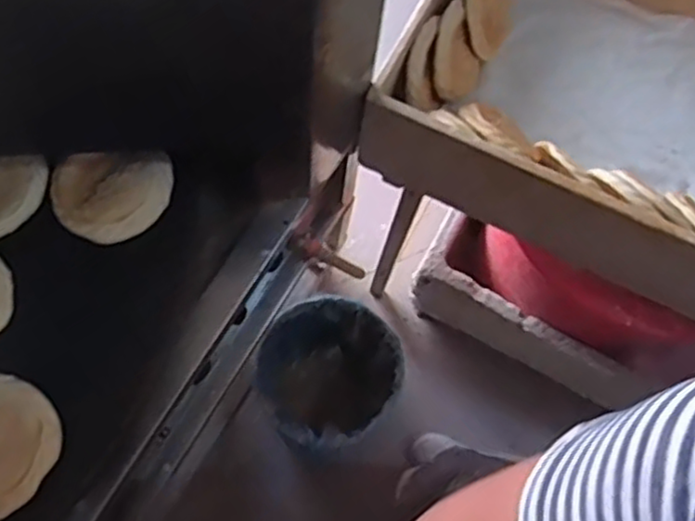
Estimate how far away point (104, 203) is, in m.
0.761
